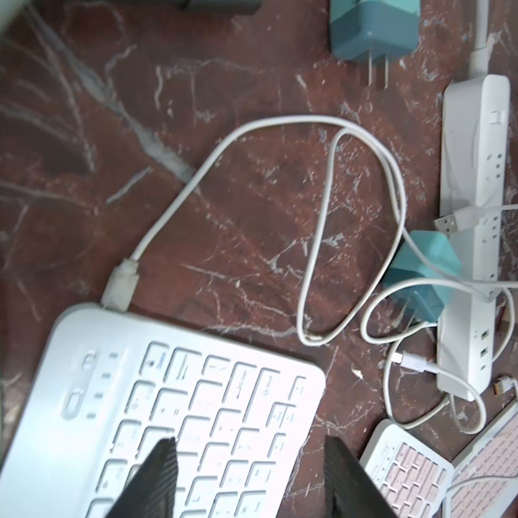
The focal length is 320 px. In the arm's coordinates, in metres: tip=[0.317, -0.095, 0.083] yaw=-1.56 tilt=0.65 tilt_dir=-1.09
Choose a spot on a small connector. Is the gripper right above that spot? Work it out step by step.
Small connector: pixel (119, 287)
Spot straight below the gripper: (173, 367)
Gap right in the image ≈ -0.020 m
Gap up in the image ≈ 0.037 m
Image right, in the arm's axes = (cos(yaw), sin(yaw)) = (cos(-1.56), sin(-1.56)) = (0.011, -1.000)
Image up, in the arm's axes = (-sin(yaw), cos(yaw)) = (1.000, 0.011)
Move = gap right × image right + gap up × image up = -0.020 × (0.011, -1.000) + 0.037 × (1.000, 0.011) = (0.037, 0.020) m
New position = tip + move = (0.317, -0.095) + (0.037, 0.020) = (0.354, -0.075) m
Distance to move = √(0.037² + 0.020²) = 0.042 m
Lined up (within 0.02 m)? 0.042 ≥ 0.02, so no
